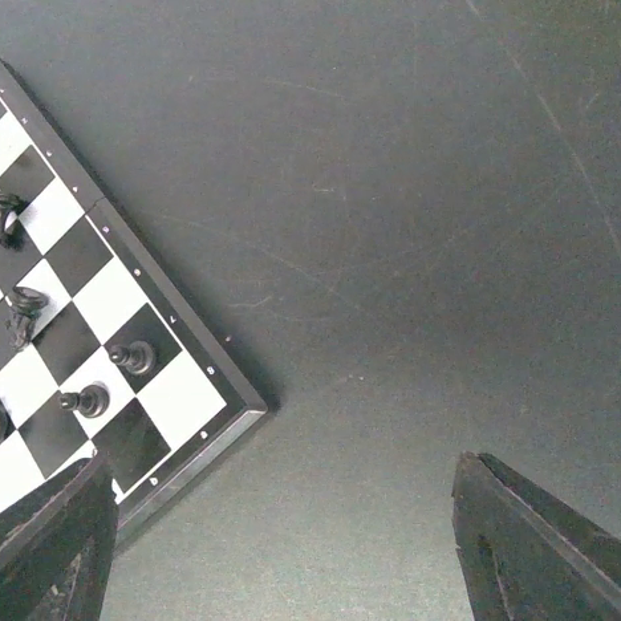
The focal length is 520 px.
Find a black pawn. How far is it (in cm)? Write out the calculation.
Location: (93, 401)
Endpoints: (60, 401), (108, 401)
Size in pixels = 108 - 60 = 48 px
Actual size: about 2.1 cm
Distance from the camera = focal length * actual size / size in pixels = 520 * 2.1 / 48 = 22.8 cm
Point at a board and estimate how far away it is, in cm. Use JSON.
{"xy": [170, 418], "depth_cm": 23.2}
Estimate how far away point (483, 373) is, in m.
0.21
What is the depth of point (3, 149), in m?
0.30
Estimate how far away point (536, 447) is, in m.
0.20
